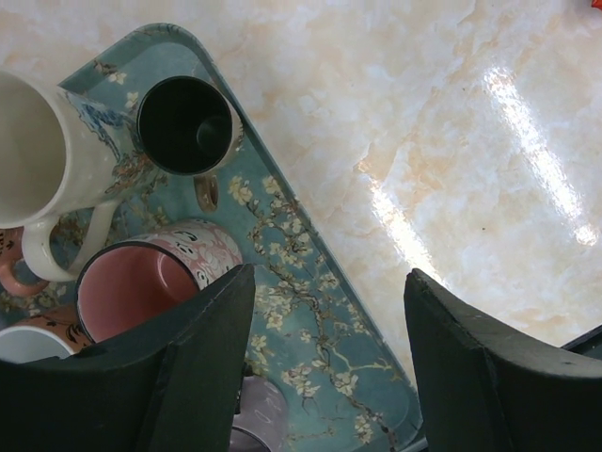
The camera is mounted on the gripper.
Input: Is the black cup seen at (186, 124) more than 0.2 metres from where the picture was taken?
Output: yes
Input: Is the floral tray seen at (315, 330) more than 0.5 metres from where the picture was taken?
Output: no
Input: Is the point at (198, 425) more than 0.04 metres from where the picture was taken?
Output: yes
